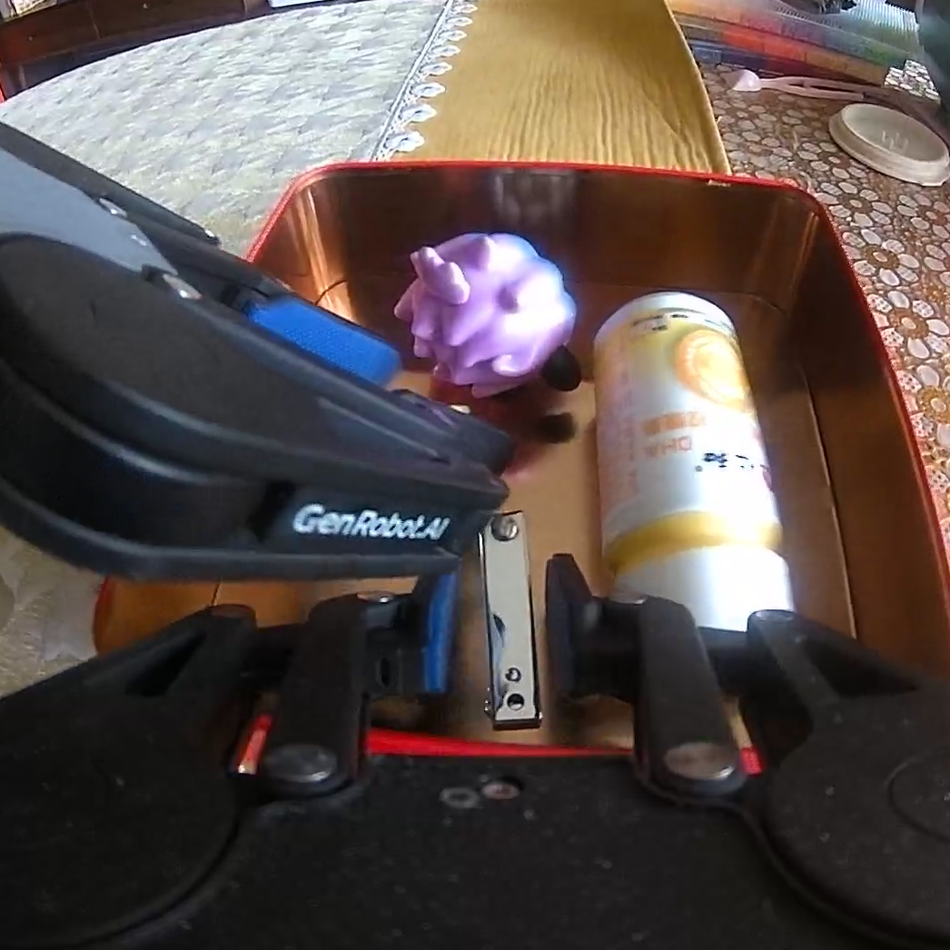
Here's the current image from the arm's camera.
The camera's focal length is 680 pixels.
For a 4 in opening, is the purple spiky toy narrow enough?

Yes

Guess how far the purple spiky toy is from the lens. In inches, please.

7.4 in

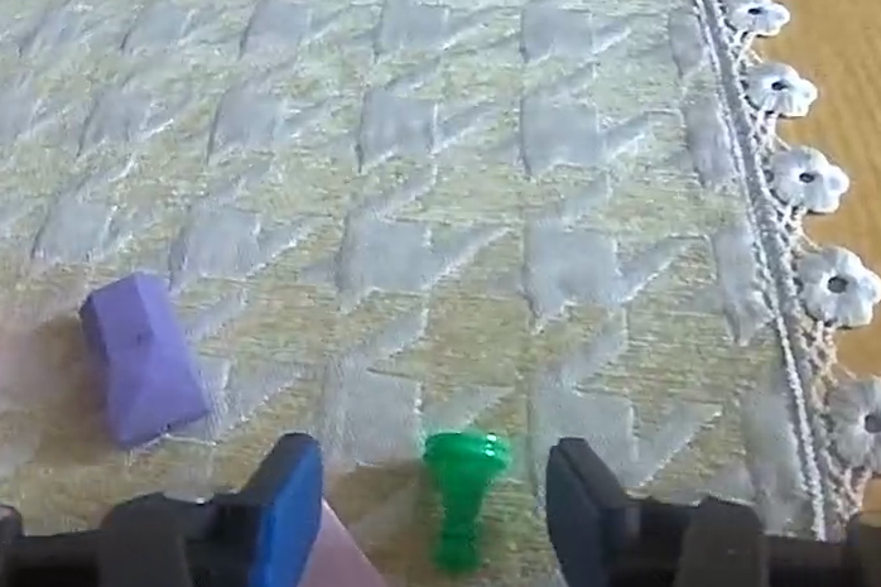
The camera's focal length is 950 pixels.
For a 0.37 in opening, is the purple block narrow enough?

No

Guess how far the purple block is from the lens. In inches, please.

7.5 in

